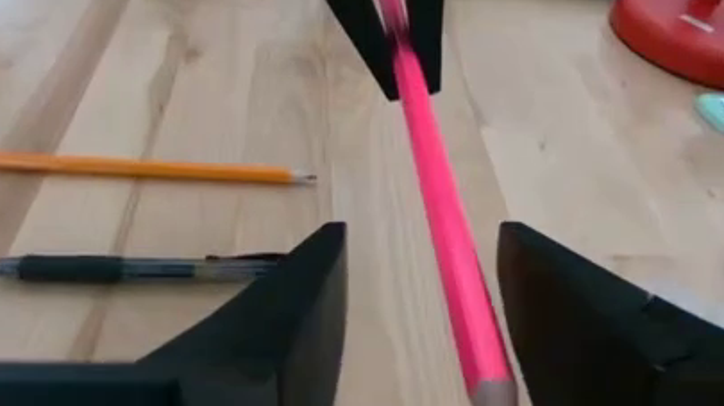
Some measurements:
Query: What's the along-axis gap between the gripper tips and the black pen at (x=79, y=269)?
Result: The black pen at (x=79, y=269) is 10.8 centimeters ahead.
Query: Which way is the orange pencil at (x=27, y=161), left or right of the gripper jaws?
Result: Confirmed: left.
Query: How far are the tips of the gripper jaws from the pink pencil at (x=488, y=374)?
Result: The fingertips are 3.3 centimeters from the pink pencil at (x=488, y=374).
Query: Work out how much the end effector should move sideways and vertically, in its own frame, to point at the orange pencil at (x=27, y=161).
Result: The alignment correction needed for the orange pencil at (x=27, y=161) in the gripper's own frame is 17.5 centimeters to the left and 5.0 centimeters down.
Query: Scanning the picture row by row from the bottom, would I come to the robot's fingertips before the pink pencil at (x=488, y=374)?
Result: No.
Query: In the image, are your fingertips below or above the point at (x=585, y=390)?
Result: The fingertips appear above the point at (x=585, y=390) in the image.
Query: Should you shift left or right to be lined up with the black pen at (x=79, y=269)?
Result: Should be left.
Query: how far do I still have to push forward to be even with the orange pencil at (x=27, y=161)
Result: Approximately 16.4 centimeters.
